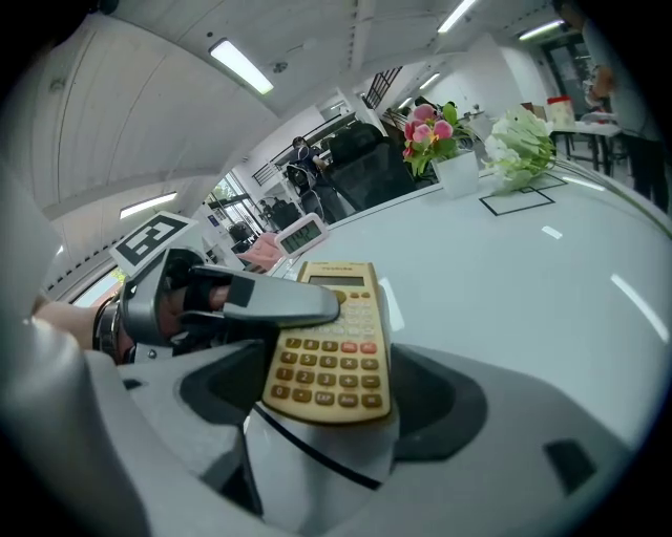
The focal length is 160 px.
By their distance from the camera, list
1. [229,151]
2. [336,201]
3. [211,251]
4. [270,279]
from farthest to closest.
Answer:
[211,251] → [229,151] → [336,201] → [270,279]

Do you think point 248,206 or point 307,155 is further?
point 248,206

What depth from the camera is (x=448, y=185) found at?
206mm

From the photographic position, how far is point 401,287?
5.87 inches

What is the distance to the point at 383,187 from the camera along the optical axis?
33.76 inches

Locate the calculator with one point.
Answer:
(332, 345)

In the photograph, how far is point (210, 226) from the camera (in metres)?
3.852

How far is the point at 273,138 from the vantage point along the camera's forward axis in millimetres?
3355

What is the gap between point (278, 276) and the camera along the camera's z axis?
39.1cm

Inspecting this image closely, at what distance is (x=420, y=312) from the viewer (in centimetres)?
11.7

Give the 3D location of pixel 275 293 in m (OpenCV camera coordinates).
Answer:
(-0.031, 0.014, 0.090)

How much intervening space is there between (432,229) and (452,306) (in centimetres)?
13.2

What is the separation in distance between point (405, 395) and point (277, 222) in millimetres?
3081

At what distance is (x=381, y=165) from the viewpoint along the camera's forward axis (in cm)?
81.3

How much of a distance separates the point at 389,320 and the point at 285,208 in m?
3.029

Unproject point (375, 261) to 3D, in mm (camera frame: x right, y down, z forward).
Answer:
(65, -10, 211)

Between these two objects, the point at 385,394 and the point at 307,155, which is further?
the point at 307,155

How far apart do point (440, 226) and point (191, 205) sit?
16.335 ft
